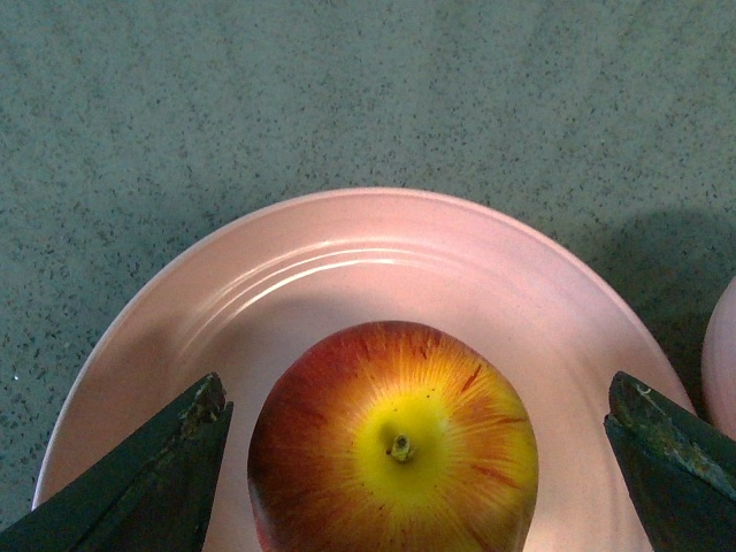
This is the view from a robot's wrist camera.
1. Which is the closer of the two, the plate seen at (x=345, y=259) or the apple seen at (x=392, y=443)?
apple
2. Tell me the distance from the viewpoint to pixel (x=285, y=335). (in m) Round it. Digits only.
0.17
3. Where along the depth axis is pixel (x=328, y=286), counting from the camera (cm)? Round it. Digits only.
18
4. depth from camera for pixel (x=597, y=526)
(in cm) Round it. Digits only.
14
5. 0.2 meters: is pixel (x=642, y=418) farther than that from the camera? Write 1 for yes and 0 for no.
0
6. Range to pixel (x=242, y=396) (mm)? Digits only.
160
